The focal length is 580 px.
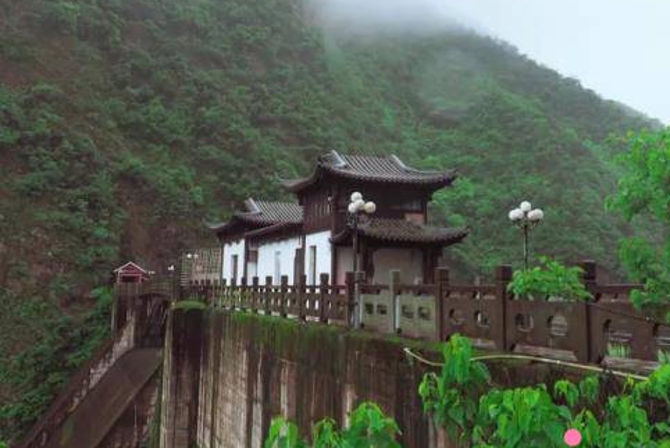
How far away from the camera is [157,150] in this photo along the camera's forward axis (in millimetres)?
40892

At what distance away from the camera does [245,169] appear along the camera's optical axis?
43.9 metres

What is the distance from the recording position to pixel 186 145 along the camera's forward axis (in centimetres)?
4318

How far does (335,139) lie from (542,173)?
19634 mm

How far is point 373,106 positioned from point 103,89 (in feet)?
102

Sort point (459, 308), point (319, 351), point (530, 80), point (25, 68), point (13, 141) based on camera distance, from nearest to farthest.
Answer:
point (459, 308)
point (319, 351)
point (13, 141)
point (25, 68)
point (530, 80)

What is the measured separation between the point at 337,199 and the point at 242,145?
25.9 meters

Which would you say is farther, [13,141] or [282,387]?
[13,141]

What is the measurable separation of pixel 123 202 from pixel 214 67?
76.9 feet

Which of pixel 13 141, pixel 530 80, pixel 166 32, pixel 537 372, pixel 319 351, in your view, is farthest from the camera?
pixel 530 80

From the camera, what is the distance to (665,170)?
15.1 ft

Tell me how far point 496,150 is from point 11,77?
44.2 meters

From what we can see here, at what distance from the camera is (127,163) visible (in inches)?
1448

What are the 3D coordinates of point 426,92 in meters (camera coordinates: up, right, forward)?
(17.13, 11.78, 74.69)

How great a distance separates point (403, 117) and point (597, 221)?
25743 mm

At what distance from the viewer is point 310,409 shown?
9724 millimetres

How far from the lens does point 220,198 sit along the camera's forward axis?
41.0 metres

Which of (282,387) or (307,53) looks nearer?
(282,387)

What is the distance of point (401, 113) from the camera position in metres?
67.3

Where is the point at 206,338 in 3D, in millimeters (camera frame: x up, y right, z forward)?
(-3657, -4130, 18451)

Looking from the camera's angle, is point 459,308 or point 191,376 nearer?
point 459,308

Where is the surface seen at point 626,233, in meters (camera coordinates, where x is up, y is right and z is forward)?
(-0.72, 25.47, 51.81)

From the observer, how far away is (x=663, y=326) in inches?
188
